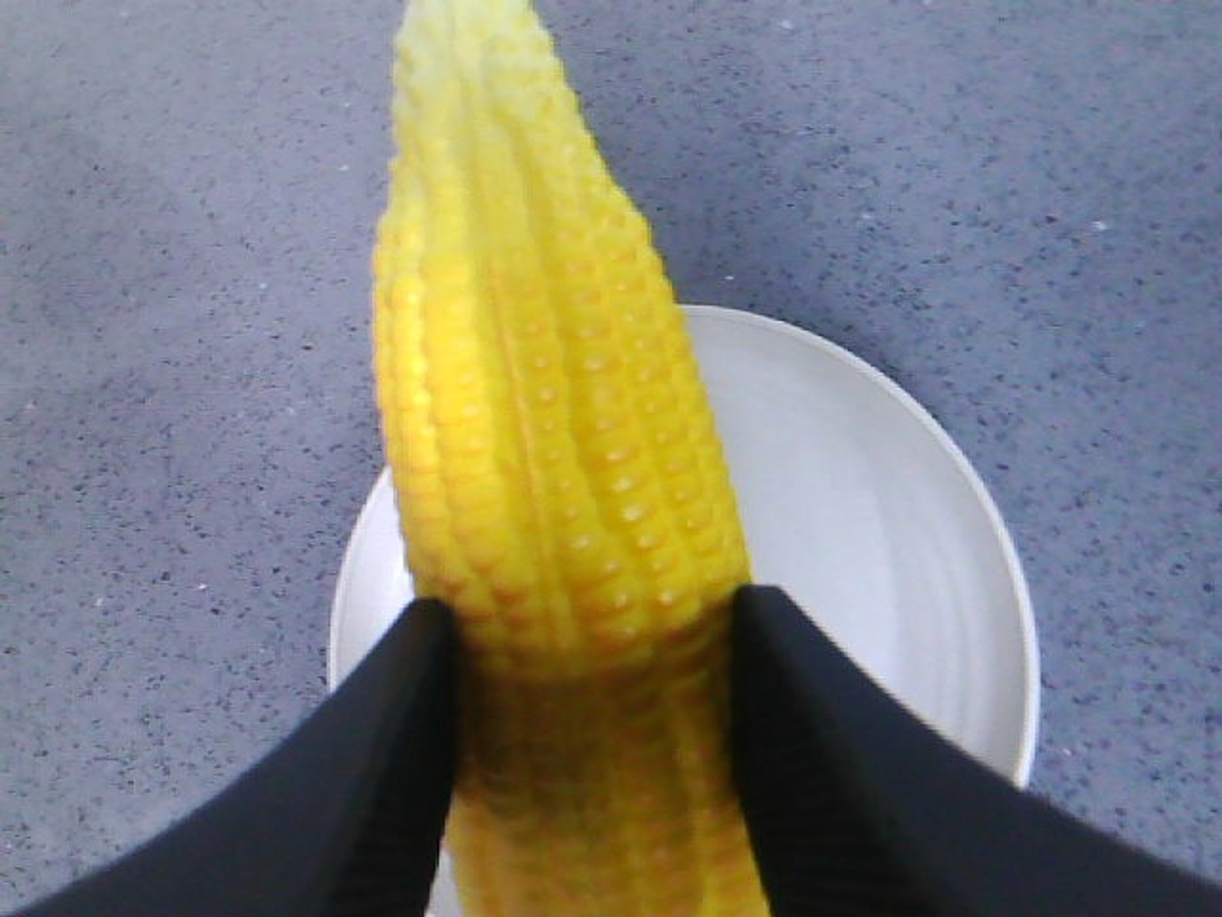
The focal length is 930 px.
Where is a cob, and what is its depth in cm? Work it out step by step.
Position in the image: (545, 459)
Opposite edges: (396, 489), (719, 437)
Size in the image = sqrt((719 - 396)^2 + (489 - 437)^2) = 327 px
Actual size ≈ 4.1 cm
Depth = focal length * actual size / size in the image = 930 * 4.1 / 327 = 11.7 cm
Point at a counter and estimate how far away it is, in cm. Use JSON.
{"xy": [191, 287], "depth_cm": 36.0}
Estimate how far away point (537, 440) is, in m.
0.11
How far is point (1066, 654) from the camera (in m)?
0.26
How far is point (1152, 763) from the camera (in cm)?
24.7
